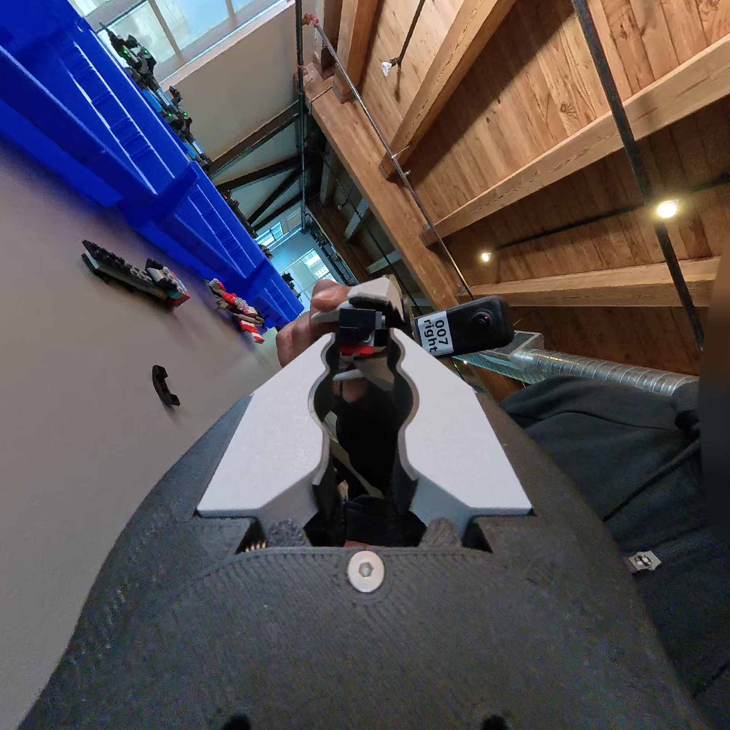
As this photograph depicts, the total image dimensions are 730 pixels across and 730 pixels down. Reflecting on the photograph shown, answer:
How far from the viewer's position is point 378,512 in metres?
0.344

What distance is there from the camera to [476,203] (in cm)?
347.4

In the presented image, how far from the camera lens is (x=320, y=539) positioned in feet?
0.887

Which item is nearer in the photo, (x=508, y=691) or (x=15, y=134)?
(x=508, y=691)

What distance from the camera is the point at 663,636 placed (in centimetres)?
18.0

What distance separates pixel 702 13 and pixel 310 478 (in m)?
2.924

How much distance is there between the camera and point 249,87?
395.8 cm

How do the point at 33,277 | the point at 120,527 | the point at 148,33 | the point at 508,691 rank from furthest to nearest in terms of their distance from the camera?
the point at 148,33
the point at 33,277
the point at 120,527
the point at 508,691

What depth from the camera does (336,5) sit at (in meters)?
3.483

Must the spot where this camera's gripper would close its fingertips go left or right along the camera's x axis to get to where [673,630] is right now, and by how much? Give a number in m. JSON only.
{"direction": "right", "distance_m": 0.182}

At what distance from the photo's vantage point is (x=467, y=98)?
10.010ft

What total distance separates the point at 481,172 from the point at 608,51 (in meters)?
1.569

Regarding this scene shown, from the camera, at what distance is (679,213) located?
2156 millimetres

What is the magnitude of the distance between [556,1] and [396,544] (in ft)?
10.923

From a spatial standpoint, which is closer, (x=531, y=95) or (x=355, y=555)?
(x=355, y=555)

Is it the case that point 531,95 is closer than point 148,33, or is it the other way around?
point 531,95

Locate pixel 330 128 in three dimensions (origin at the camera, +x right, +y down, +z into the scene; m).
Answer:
(-0.512, -3.514, 4.554)

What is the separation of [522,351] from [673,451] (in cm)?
350.9

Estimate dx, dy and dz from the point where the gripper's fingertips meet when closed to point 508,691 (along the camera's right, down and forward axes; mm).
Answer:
(18, 58, -113)

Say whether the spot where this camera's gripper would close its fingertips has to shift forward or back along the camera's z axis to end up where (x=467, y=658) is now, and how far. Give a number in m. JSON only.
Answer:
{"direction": "back", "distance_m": 0.111}

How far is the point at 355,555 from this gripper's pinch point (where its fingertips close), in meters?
0.111

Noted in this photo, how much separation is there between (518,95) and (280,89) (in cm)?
346.6

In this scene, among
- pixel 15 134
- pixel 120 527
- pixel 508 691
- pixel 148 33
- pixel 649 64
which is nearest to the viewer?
pixel 508 691

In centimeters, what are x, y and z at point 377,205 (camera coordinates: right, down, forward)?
(20.1, -251.0, 483.2)

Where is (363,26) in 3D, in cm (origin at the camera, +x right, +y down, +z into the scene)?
(-1.9, -371.5, 335.7)

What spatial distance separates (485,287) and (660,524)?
483.7 cm

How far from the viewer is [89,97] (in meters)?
0.358
